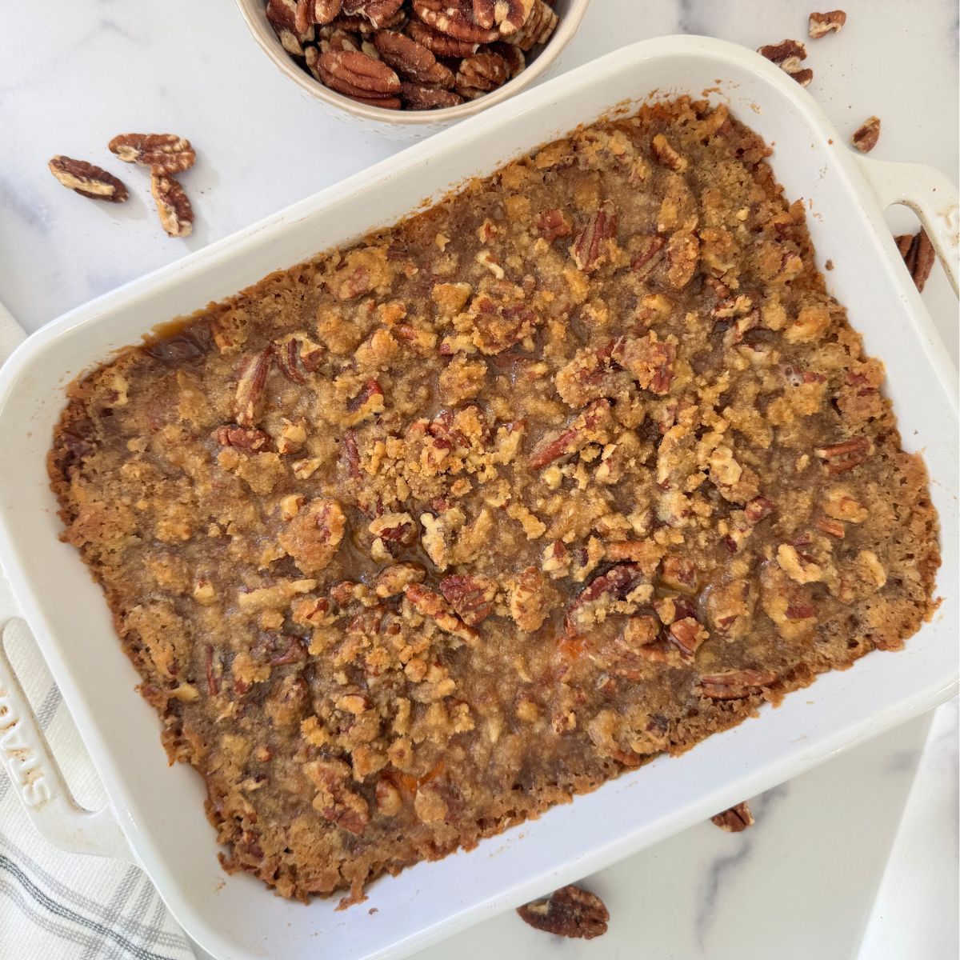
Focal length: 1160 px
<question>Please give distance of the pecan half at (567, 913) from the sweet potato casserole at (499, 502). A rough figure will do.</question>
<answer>0.16 meters</answer>
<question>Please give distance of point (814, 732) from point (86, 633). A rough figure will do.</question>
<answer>0.25 meters</answer>
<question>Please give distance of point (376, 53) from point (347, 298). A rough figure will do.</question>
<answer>0.08 meters</answer>
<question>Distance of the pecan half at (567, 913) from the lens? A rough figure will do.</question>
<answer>0.44 meters</answer>
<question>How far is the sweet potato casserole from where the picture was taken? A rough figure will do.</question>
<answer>0.40 meters</answer>
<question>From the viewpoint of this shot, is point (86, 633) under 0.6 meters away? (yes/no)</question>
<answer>yes</answer>
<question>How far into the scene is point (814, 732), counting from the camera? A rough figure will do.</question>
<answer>0.40 meters</answer>
